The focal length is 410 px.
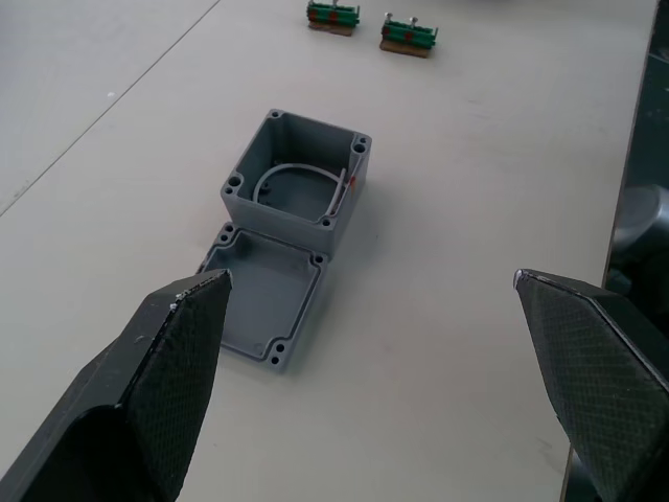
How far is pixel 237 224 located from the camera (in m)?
0.271

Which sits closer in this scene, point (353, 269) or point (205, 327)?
point (205, 327)

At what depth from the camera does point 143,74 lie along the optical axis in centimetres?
37.8

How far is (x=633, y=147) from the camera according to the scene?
396mm

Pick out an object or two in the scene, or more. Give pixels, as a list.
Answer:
- lid (267, 303)

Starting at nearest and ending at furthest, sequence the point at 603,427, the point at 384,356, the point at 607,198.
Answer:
1. the point at 603,427
2. the point at 384,356
3. the point at 607,198

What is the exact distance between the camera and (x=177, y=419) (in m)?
0.068

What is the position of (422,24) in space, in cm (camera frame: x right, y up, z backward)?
(8.4, 21.9, -39.7)

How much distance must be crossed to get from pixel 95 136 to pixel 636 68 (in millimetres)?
490

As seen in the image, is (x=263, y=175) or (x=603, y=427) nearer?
(x=603, y=427)

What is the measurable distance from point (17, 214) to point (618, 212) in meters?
0.450

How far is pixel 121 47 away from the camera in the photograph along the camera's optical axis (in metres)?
0.396

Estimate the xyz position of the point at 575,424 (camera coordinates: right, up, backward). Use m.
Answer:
(0.045, -0.033, -0.076)

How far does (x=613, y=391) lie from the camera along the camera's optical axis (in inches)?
2.59

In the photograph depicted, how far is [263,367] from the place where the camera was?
0.783 ft

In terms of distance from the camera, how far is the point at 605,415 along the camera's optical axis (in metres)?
0.067

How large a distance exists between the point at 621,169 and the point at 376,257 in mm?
219
